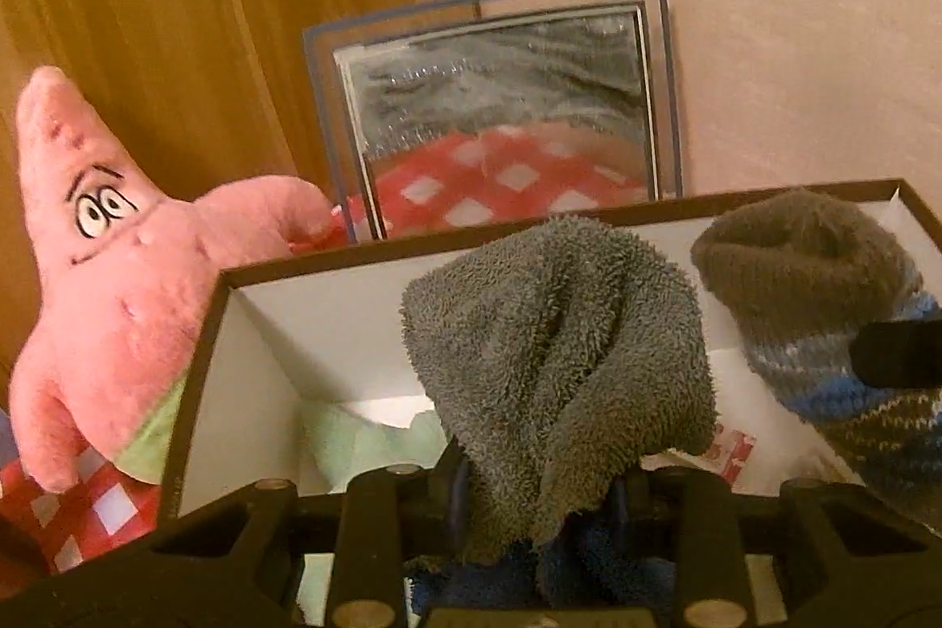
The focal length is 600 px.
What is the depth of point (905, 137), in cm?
29.4
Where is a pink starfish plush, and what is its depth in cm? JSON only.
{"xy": [129, 259], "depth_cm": 24.2}
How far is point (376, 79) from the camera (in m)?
0.326
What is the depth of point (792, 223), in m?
0.160
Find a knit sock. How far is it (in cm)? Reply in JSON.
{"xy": [804, 270], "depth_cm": 15.3}
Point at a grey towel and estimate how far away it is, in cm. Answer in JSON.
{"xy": [553, 346], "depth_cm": 12.6}
